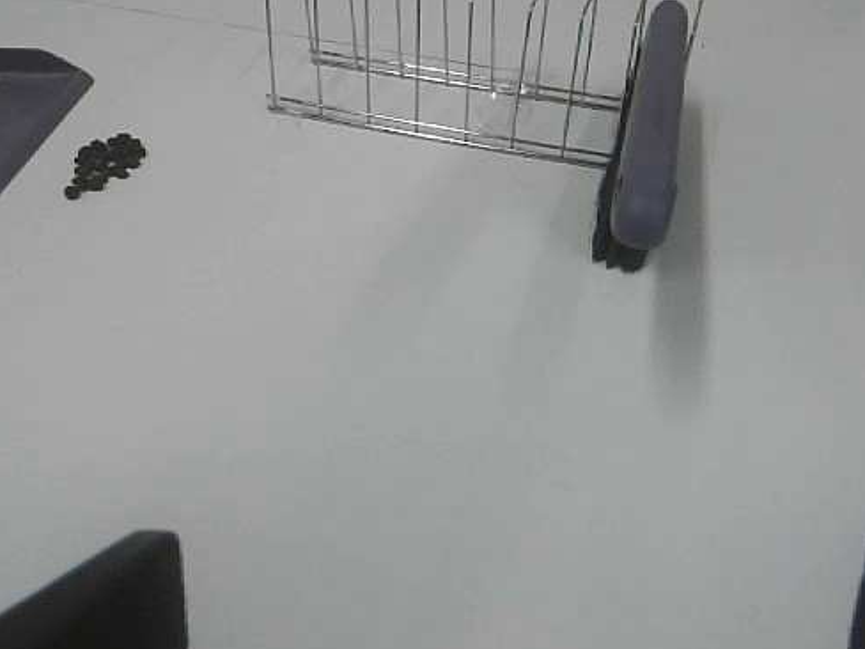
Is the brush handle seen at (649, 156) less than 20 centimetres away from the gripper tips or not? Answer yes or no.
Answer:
no
